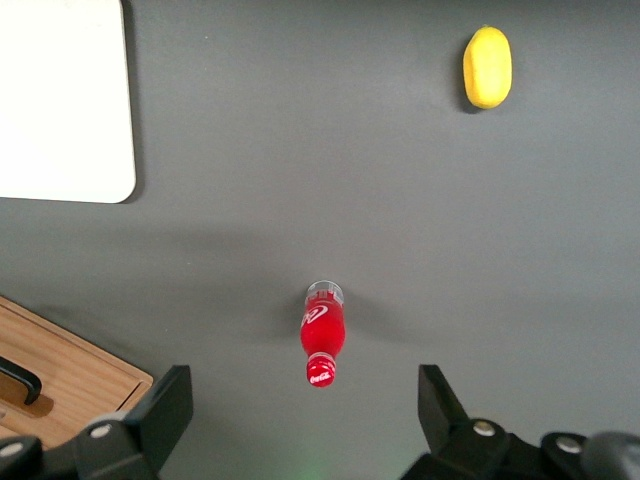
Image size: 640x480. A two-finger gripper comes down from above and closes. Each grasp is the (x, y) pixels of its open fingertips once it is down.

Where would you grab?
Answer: [[449, 73], [515, 62]]

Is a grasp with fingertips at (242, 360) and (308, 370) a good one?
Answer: No

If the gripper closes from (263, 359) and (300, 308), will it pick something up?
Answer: No

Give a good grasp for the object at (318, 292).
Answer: [[297, 351], [345, 352]]

